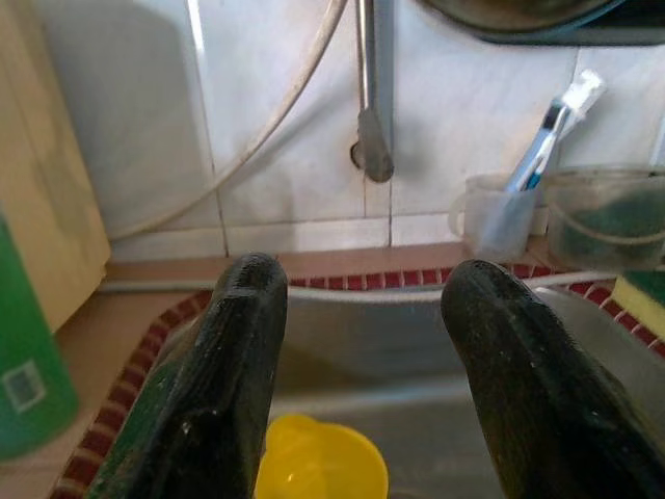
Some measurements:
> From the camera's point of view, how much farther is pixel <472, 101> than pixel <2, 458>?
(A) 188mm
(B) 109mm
(A) 188mm
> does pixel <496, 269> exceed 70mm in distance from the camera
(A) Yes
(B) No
(A) Yes
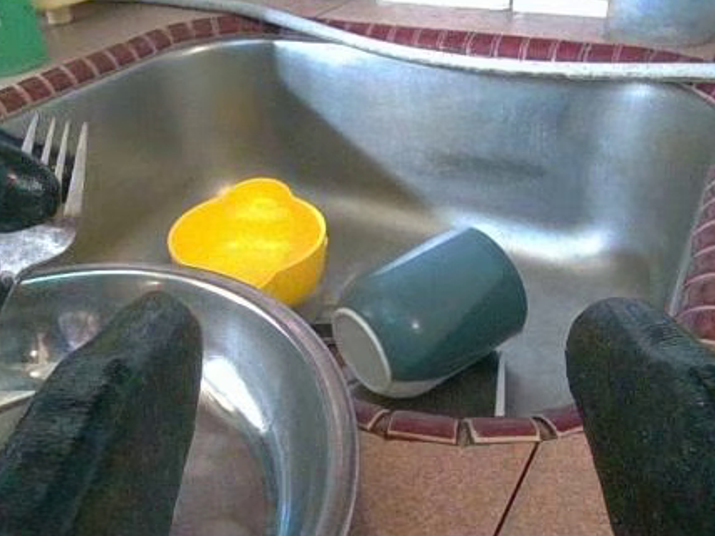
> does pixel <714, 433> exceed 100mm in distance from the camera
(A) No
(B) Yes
(A) No
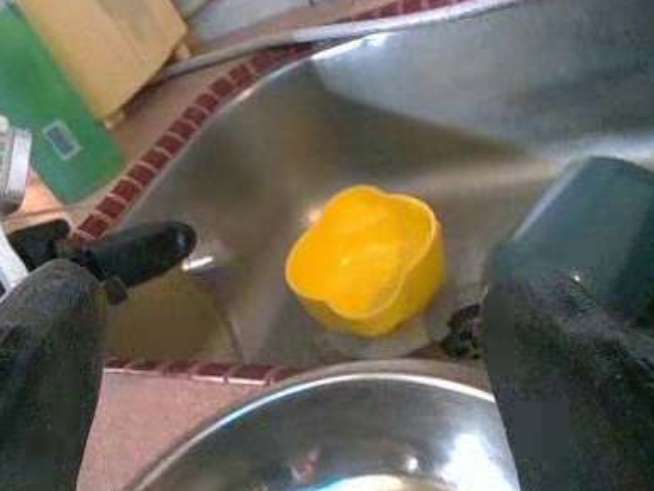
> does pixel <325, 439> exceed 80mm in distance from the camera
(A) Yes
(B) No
(A) Yes
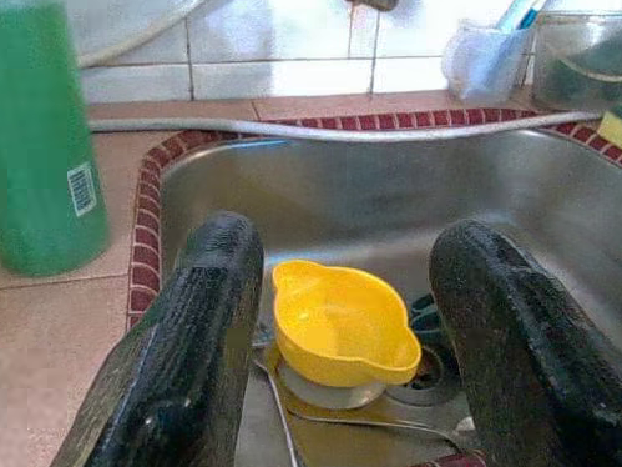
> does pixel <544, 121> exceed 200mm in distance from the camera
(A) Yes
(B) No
(A) Yes
